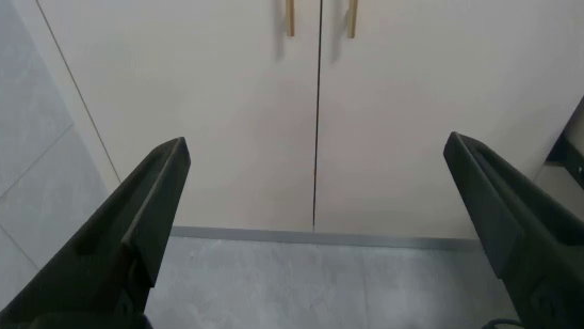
Q1. Do you have the double cabinet doors in sight? Yes or no?
A1. yes

